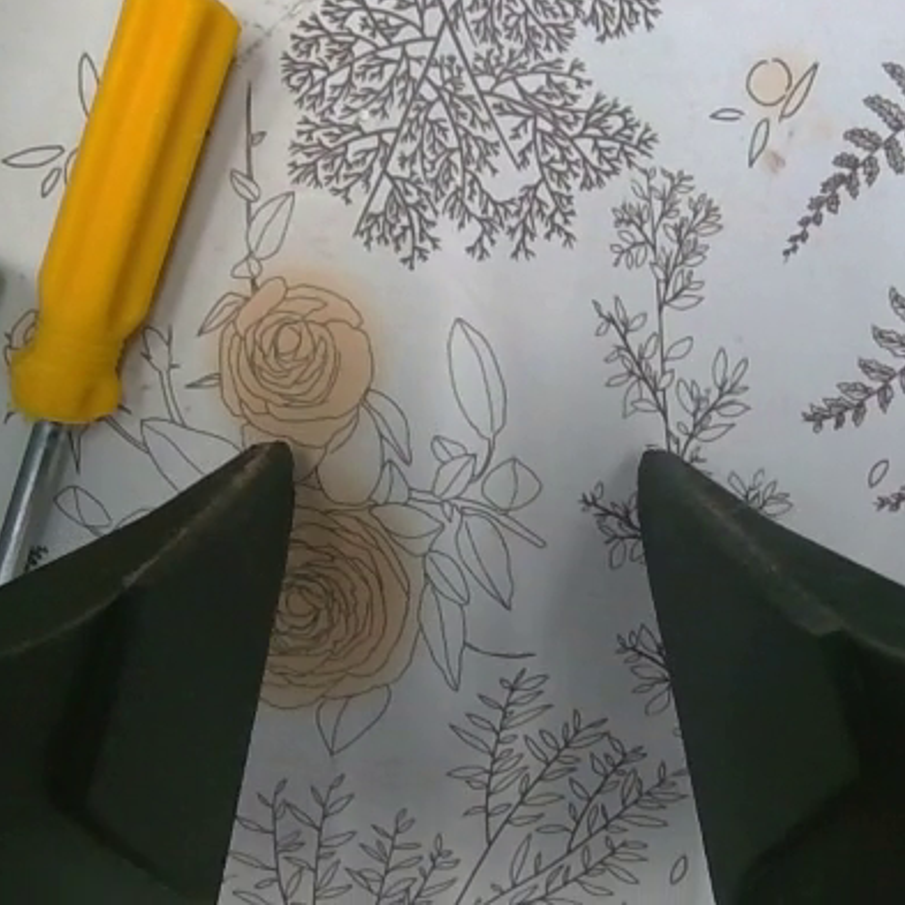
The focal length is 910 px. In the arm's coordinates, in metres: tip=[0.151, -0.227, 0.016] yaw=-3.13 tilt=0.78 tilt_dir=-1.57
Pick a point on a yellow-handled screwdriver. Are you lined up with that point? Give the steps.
Yellow-handled screwdriver: pixel (164, 70)
Where the gripper would land, going straight down: (464, 466)
Offset right in the picture ≈ -0.043 m
Offset up in the picture ≈ 0.062 m
Picture right, in the arm's axes = (cos(yaw), sin(yaw)) = (cos(-3.13), sin(-3.13)) = (-1.000, -0.012)
Picture up, in the arm's axes = (-sin(yaw), cos(yaw)) = (0.012, -1.000)
Move = offset right × picture right + offset up × picture up = -0.043 × (-1.000, -0.012) + 0.062 × (0.012, -1.000) = (0.044, -0.061) m
Target = tip + move = (0.151, -0.227) + (0.044, -0.061) = (0.195, -0.288) m
Distance to move = √(0.044² + (-0.061)²) = 0.075 m
Lined up (within 0.02 m)? 0.075 ≥ 0.02, so no
